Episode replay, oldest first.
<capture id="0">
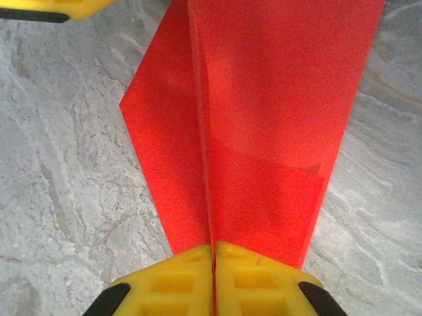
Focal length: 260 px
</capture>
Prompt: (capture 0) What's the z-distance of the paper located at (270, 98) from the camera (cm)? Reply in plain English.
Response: From where the picture was taken, the paper located at (270, 98) is about 10.6 cm away.

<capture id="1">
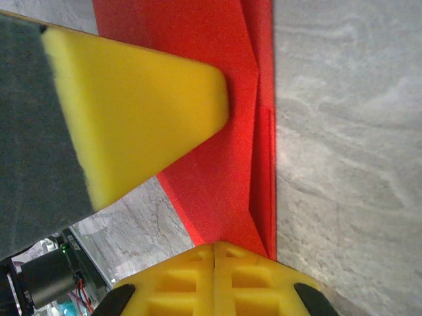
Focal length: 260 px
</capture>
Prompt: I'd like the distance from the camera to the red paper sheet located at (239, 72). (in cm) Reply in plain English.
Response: The picture puts the red paper sheet located at (239, 72) at a depth of 6.5 cm.

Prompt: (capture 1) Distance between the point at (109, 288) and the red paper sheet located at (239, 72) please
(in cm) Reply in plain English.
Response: The actual distance between the point at (109, 288) and the red paper sheet located at (239, 72) is close to 30.1 cm.

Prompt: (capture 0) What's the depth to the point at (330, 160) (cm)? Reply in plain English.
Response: The point at (330, 160) has a depth from the camera of 9.7 cm.

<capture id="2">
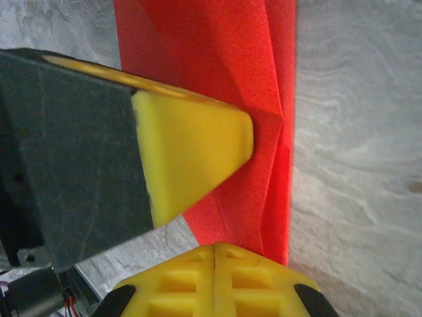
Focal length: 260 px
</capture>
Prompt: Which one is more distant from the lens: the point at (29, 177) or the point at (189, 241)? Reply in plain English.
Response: Given the point at (29, 177) and the point at (189, 241), the farther one from the lens is the point at (189, 241).

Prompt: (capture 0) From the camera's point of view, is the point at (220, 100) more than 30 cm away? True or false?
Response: false

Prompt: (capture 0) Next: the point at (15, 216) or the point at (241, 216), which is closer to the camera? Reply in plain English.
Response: From the camera's viewpoint, the closer of the point at (15, 216) and the point at (241, 216) is the point at (241, 216).

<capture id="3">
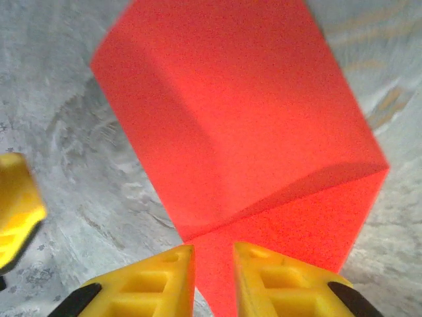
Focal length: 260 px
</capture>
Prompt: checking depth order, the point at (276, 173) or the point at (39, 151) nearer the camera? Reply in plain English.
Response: From the camera's viewpoint, the closer of the point at (276, 173) and the point at (39, 151) is the point at (276, 173).

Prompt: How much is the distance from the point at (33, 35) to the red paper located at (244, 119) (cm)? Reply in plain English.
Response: The estimated distance from the red paper located at (244, 119) to the point at (33, 35) is 31.0 cm.

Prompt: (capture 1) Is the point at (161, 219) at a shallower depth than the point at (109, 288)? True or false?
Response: true

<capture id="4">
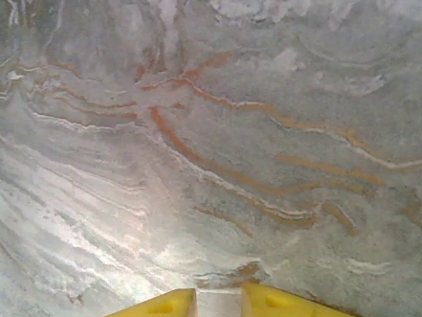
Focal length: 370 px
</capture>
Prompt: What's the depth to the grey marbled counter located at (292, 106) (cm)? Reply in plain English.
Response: The grey marbled counter located at (292, 106) appears at a camera distance of 7.9 cm.

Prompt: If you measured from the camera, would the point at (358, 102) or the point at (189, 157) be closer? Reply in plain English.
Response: In the depth comparison of the point at (358, 102) and the point at (189, 157), the closer one is the point at (358, 102).

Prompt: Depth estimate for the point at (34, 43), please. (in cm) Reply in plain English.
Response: Relative to the camera, the point at (34, 43) sits at a depth of 13.5 cm.

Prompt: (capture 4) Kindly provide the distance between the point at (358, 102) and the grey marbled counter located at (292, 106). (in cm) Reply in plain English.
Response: Going straight from the point at (358, 102) to the grey marbled counter located at (292, 106) covers 1.4 cm.

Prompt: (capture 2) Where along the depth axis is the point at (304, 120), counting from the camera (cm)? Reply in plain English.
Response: The range from the camera to the point at (304, 120) is 7.4 cm.

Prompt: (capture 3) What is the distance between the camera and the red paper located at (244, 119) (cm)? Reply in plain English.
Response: Relative to the camera, the red paper located at (244, 119) sits at a depth of 10.3 cm.

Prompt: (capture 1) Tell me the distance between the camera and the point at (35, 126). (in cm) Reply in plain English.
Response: Along the camera's viewing axis, the point at (35, 126) is 4.8 cm out.

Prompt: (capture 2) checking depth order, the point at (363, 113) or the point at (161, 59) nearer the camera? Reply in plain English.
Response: Of the point at (363, 113) and the point at (161, 59), the camera is closer to the point at (363, 113).

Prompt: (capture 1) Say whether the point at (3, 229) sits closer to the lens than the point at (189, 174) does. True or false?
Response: true

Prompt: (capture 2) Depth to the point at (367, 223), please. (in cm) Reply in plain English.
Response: The distance from the camera to the point at (367, 223) is 6.9 cm.

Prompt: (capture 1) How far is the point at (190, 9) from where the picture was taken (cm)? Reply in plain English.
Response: Seen from the camera, the point at (190, 9) lies at a depth of 7.1 cm.

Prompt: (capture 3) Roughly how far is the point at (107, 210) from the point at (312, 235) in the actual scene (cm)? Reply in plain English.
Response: The segment joining the point at (107, 210) and the point at (312, 235) has a length of 20.4 cm.

